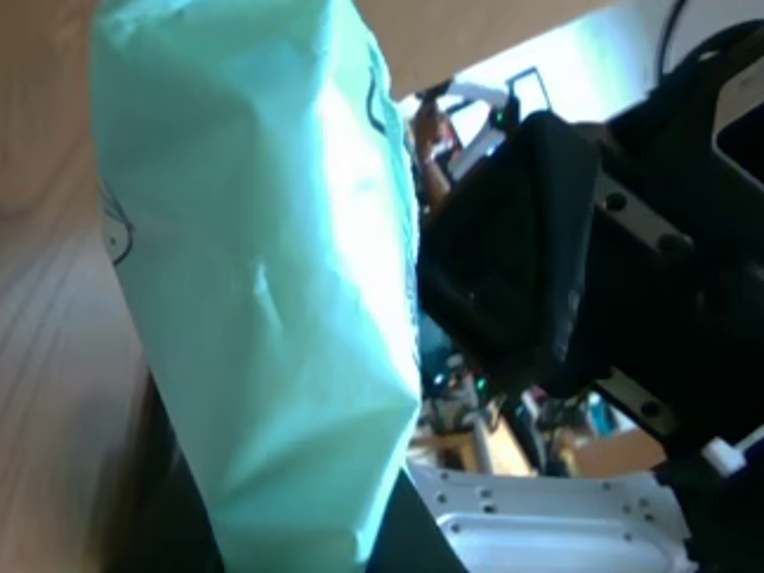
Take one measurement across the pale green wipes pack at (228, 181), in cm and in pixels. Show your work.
Physical span ≈ 3.0 cm
Endpoints: (103, 197), (407, 159)
Span in the image = √((407 - 103)² + (197 - 159)²) = 306 px
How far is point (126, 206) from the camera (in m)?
0.071
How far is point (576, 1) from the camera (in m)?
0.850
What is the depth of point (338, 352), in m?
0.061
